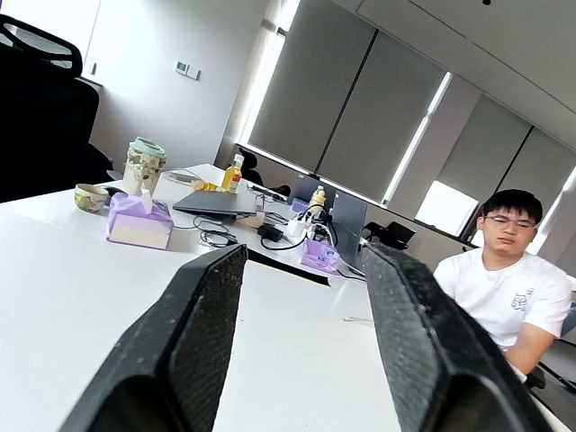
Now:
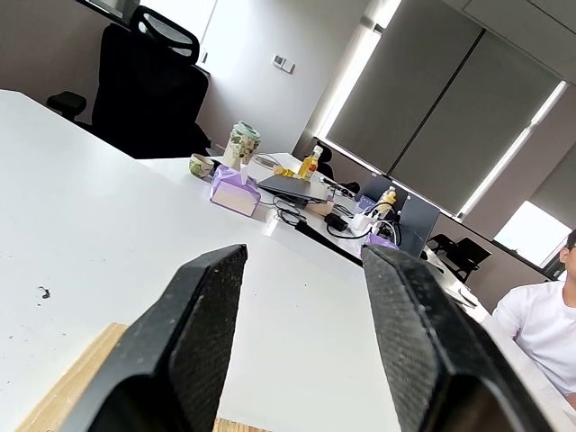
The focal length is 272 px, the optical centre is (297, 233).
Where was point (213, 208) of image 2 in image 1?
[113, 248]
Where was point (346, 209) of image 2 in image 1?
[280, 215]
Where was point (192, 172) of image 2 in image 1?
[79, 207]
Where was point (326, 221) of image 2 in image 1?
[259, 234]
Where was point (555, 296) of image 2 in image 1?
[476, 262]
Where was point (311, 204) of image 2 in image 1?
[240, 219]
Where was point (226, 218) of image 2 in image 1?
[131, 258]
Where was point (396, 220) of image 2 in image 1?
[329, 219]
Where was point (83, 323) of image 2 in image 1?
out of view
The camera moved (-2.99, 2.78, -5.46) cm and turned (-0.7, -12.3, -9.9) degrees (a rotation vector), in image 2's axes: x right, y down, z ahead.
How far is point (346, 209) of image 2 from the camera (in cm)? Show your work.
In image 1: (280, 215)
Lens distortion: small
Corrected for the turn = (280, 215) rotated by (0.7, 12.3, 9.9) degrees = (342, 214)
Shift in y = 214 - 209 = 5 px, too small to triangulate
Depth ≈ 136.2 cm
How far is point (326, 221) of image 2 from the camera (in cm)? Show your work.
In image 1: (259, 234)
Lens distortion: small
Corrected for the turn = (259, 234) rotated by (0.7, 12.3, 9.9) degrees = (318, 229)
Shift in x = 318 - 326 = -8 px, too small to triangulate
Depth ≈ 93.3 cm
